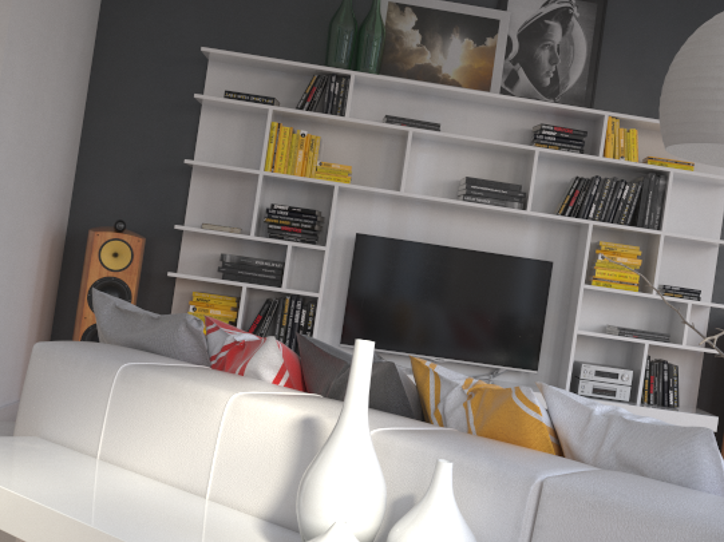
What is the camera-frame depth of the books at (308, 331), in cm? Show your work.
Opposite edges: (310, 300), (301, 356)
Physical size across the line of sight ≈ 31.4 cm
Apparent size = √((310 − 301)² + (356 − 300)²) = 57 px
Focal length ≈ 1190 px
Distance = focal length × physical size / apparent size = 1190 × 31.4 / 57 = 655.5 cm
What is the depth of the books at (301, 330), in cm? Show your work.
Opposite edges: (306, 298), (298, 352)
Physical size across the line of sight ≈ 29.2 cm
Apparent size = √((306 − 298)² + (352 − 298)²) = 55 px
Distance = focal length × physical size / apparent size = 1190 × 29.2 / 55 = 631.8 cm
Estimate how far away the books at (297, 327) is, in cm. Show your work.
Opposite edges: (303, 297), (293, 349)
Physical size across the line of sight ≈ 28.9 cm
Apparent size = √((303 − 293)² + (349 − 297)²) = 53 px
Distance = focal length × physical size / apparent size = 1190 × 28.9 / 53 = 648.9 cm
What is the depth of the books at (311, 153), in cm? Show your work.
Opposite edges: (315, 135), (309, 177)
Physical size across the line of sight ≈ 23.1 cm
Apparent size = √((315 − 309)² + (177 − 135)²) = 42 px
Distance = focal length × physical size / apparent size = 1190 × 23.1 / 42 = 654.5 cm
